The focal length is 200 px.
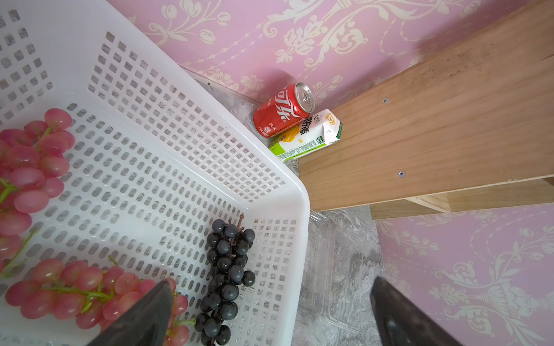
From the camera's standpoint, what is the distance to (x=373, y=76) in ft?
1.410

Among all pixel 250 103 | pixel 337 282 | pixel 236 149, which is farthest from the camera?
pixel 337 282

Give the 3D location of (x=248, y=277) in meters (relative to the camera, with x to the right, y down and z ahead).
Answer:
(-0.037, 0.128, 0.266)

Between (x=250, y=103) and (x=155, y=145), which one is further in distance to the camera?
(x=250, y=103)

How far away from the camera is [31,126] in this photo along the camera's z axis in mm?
180

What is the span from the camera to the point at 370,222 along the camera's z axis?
709mm

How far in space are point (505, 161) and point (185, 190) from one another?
40.9cm

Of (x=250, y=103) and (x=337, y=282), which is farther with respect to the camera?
(x=337, y=282)

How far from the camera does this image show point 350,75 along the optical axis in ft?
1.371

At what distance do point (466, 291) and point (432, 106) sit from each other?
60.9 cm

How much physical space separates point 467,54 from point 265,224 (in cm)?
37.5

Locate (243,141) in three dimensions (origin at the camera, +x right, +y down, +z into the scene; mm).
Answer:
(-43, -37, 257)

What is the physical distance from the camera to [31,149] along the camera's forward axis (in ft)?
0.539

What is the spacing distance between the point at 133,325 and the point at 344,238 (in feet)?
1.833

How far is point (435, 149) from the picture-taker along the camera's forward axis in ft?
1.002

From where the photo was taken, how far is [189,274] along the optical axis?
0.263m

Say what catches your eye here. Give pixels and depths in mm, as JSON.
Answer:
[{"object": "white basket", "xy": [172, 121], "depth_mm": 244}]

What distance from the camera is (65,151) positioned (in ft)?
0.614
